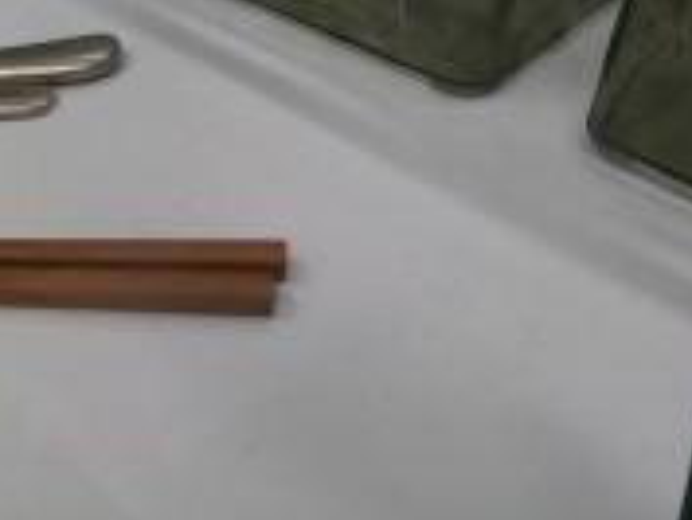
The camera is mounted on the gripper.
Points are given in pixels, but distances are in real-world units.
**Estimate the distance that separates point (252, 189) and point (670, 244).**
roughly 3.5 in

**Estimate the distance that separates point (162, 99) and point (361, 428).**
roughly 4.6 in

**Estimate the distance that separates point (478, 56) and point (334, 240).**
roughly 2.6 in

